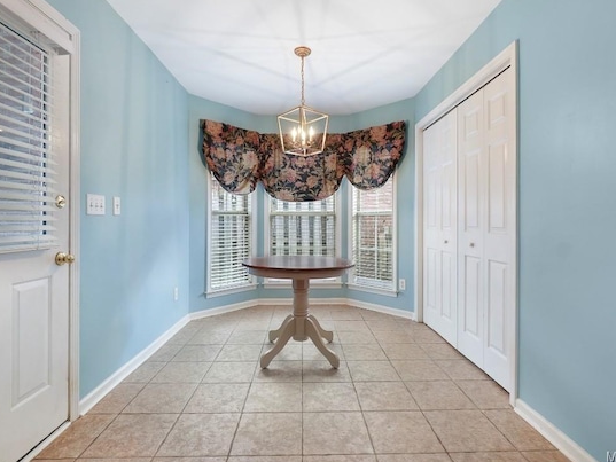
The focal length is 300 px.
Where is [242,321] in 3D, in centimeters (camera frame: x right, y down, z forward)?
(-70, 97, 329)

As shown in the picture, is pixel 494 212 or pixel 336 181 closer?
pixel 494 212

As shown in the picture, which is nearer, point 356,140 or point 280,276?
point 280,276

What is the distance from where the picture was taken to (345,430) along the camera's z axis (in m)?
1.58

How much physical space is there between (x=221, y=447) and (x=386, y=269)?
103 inches

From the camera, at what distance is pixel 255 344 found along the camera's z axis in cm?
268

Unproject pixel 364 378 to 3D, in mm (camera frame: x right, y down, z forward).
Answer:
(390, 1018, 2101)

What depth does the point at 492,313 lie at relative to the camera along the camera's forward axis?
6.75ft

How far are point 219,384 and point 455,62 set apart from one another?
3.00 meters

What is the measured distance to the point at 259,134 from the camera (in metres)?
3.76

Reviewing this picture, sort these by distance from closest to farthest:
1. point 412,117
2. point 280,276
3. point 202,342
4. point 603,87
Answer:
point 603,87
point 280,276
point 202,342
point 412,117

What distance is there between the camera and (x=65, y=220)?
5.23ft

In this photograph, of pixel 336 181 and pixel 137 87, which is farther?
pixel 336 181

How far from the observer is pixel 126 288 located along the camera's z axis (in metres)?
2.16

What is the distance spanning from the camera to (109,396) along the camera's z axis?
191 cm

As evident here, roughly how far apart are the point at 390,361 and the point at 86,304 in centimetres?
208

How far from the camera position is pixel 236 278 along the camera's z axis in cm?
375

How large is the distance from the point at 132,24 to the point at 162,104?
2.18 ft

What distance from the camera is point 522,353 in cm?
173

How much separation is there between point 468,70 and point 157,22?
226cm

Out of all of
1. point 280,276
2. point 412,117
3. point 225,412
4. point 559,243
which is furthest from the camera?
point 412,117

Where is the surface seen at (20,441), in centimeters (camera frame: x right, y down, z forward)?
(-126, 93, 137)

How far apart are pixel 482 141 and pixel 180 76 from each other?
2707 mm
